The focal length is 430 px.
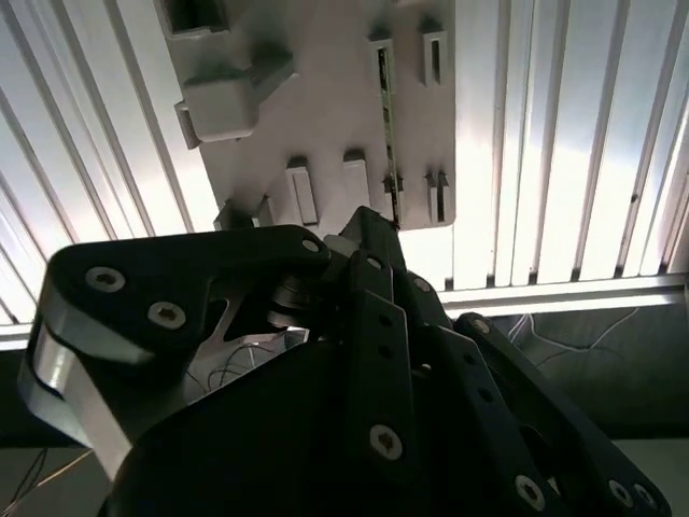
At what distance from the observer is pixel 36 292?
44.6 cm

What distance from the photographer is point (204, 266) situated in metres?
0.09

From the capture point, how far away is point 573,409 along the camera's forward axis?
10.0 centimetres

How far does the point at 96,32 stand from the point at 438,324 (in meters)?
0.34

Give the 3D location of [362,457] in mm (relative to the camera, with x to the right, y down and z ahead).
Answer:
(3, 30, 62)

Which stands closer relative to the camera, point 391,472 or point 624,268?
point 391,472

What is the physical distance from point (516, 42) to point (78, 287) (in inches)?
12.91

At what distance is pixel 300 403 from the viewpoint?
0.247 ft

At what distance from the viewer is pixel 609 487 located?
0.264 ft

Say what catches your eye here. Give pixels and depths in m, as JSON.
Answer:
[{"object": "ram", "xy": [384, 108], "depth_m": 0.322}]

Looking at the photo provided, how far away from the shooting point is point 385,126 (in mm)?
333

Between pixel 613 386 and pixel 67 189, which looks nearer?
pixel 67 189

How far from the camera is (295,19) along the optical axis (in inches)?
11.75

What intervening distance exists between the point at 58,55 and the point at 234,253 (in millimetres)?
332

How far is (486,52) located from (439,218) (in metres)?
0.13

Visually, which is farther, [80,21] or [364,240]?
[80,21]

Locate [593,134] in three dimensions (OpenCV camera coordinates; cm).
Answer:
(19.9, -9.6, 33.5)

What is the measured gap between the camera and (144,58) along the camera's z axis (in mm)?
321
